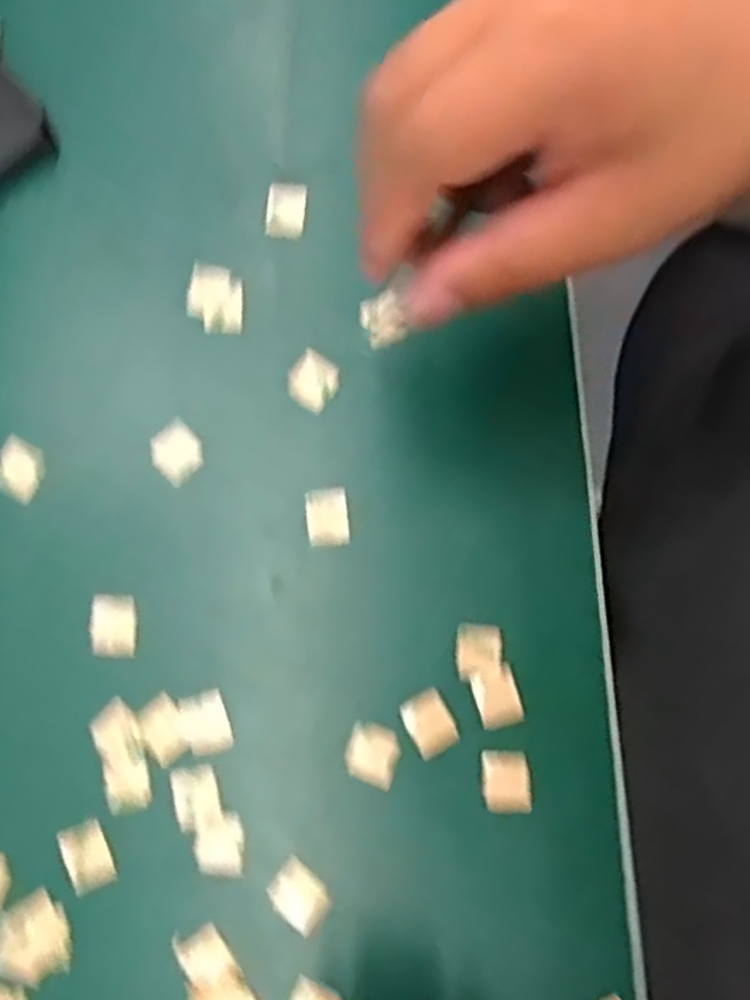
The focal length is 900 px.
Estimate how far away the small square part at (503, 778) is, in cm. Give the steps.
Endpoints: (506, 750), (506, 814)
Real size ~ 2.3 cm
Size in pixels = 814 - 750 = 64 px
Depth = focal length * real size / size in pixels = 900 * 2.3 / 64 = 32.3 cm
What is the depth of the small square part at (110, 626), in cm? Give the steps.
Endpoints: (113, 595), (113, 658)
Real size ~ 2.3 cm
Size in pixels = 658 - 595 = 63 px
Depth = focal length * real size / size in pixels = 900 * 2.3 / 63 = 32.9 cm
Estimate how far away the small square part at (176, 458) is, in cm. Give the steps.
Endpoints: (157, 432), (196, 472)
Real size ~ 2.1 cm
Size in pixels = sqrt((196 - 157)**2 + (472 - 432)**2) = 56 px
Depth = focal length * real size / size in pixels = 900 * 2.1 / 56 = 33.8 cm
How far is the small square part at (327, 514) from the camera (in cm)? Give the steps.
Endpoints: (327, 488), (327, 547)
Real size ~ 2.2 cm
Size in pixels = 547 - 488 = 59 px
Depth = focal length * real size / size in pixels = 900 * 2.2 / 59 = 33.6 cm
